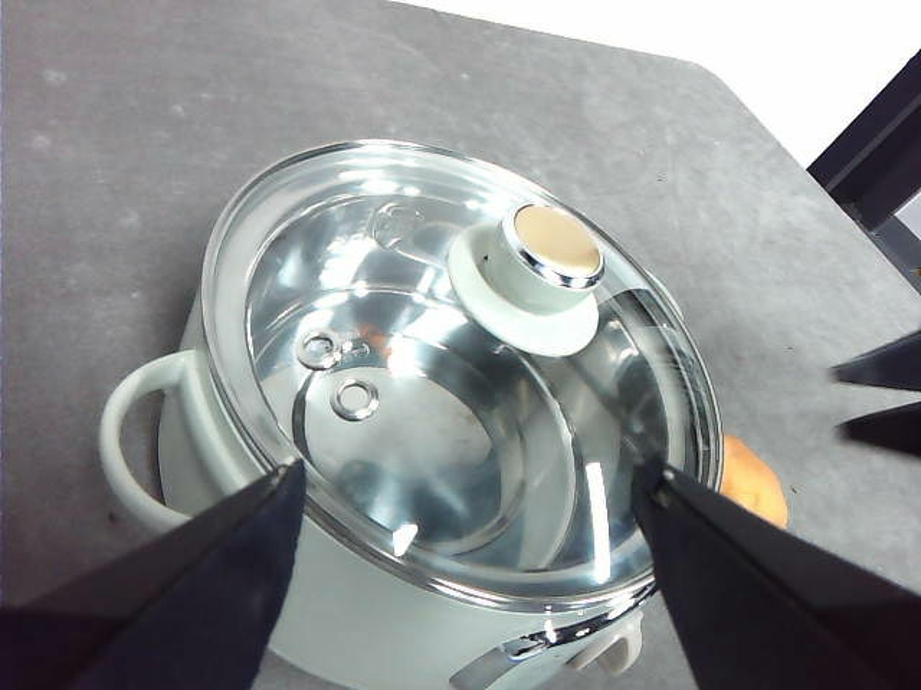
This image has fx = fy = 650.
Question: How far ahead of the fingertips is the lid at 471,459, measured along the gripper's pointing direction? Use centimetres. Number only.
Answer: 21.8

